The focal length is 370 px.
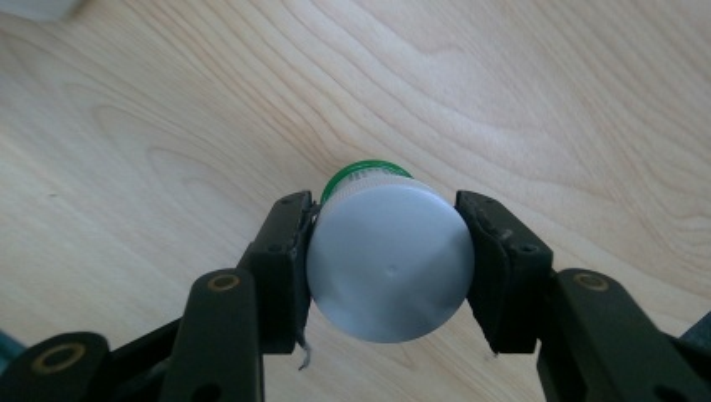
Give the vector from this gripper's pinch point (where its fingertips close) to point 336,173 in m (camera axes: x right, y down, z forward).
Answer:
(-0.018, -0.019, 0.059)

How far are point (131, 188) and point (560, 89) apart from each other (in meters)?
0.20

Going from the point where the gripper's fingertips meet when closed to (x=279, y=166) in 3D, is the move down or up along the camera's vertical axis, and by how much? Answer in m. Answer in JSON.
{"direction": "up", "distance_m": 0.022}

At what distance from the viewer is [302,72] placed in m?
0.16

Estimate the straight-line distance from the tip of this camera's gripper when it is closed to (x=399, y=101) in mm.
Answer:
75

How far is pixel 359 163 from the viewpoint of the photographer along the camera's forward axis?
0.545 ft

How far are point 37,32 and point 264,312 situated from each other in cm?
16.9

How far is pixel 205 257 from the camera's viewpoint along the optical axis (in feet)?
0.59

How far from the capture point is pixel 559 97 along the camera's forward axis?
167 mm

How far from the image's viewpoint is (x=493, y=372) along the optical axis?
0.649 ft

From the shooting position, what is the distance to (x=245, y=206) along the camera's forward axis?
17.4 cm

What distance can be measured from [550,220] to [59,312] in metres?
0.25

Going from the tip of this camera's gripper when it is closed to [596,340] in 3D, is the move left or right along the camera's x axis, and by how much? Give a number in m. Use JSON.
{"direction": "right", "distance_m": 0.027}

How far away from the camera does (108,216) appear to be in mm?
173

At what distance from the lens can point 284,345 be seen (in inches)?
3.10

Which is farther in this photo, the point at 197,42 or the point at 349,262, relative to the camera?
the point at 197,42

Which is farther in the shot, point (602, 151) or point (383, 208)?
point (602, 151)

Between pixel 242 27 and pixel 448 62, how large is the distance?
92 millimetres

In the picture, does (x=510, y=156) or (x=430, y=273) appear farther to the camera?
(x=510, y=156)

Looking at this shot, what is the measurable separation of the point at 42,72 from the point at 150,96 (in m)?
0.05

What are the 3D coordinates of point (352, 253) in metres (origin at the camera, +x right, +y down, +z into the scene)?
(0.000, 0.012, 0.085)

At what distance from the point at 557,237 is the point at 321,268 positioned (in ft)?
0.48

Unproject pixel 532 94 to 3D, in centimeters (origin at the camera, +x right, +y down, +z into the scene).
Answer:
(8.2, -4.9, 16.7)

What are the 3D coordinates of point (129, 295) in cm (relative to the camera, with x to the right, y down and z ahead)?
(-11.3, 4.8, 18.2)

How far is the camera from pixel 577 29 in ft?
0.53
